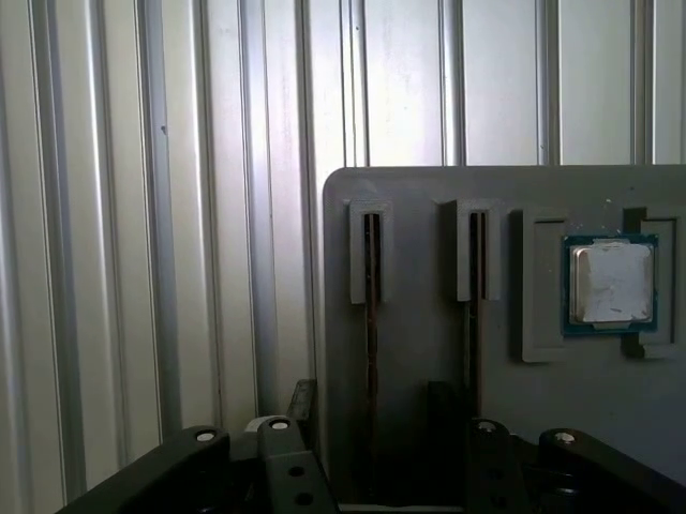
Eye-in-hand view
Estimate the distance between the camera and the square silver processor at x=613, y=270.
15.4 centimetres.

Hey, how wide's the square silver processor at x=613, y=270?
The square silver processor at x=613, y=270: about 3.1 centimetres.

